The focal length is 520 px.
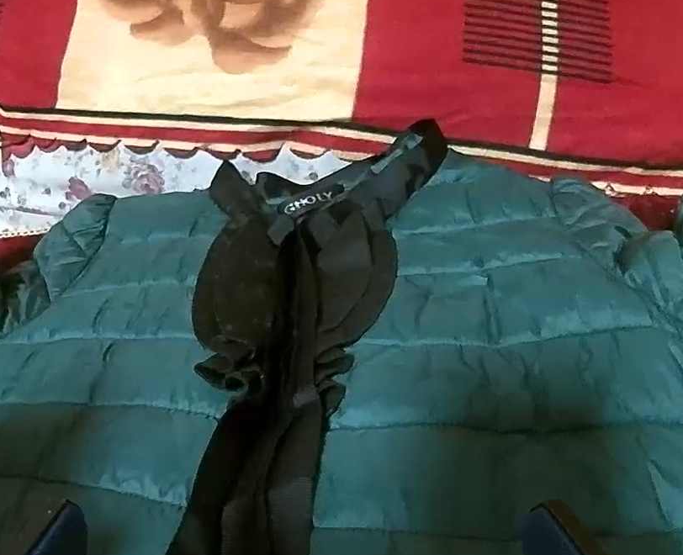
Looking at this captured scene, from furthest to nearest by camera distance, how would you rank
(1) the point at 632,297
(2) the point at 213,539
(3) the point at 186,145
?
(3) the point at 186,145, (1) the point at 632,297, (2) the point at 213,539

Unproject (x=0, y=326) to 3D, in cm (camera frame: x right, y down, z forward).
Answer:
(-22.1, 2.5, 28.5)

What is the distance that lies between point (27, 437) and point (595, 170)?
1.361 feet

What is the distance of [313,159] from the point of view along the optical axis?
40.1cm

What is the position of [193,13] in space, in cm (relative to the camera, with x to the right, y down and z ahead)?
(-11.6, -22.6, 38.2)

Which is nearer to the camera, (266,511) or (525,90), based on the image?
(266,511)

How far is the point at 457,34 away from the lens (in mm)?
356

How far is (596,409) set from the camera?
0.19 metres

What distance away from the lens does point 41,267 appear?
354 millimetres

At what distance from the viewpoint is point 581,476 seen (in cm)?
17.0

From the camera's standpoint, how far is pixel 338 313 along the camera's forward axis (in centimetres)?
25.9

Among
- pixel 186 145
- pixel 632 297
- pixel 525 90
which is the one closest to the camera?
pixel 632 297

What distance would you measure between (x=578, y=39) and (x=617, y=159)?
97 mm

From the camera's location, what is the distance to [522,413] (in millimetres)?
200

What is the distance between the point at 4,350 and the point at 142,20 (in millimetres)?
297

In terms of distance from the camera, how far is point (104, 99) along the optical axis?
403 millimetres

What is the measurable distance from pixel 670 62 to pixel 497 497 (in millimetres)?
366

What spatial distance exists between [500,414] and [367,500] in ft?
0.22

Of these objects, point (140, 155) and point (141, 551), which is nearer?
point (141, 551)

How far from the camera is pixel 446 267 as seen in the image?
28.3cm

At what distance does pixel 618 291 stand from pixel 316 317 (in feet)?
0.50

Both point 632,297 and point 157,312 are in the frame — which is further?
point 157,312

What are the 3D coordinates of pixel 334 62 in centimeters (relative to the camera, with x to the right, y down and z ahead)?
(-0.3, -16.5, 37.2)
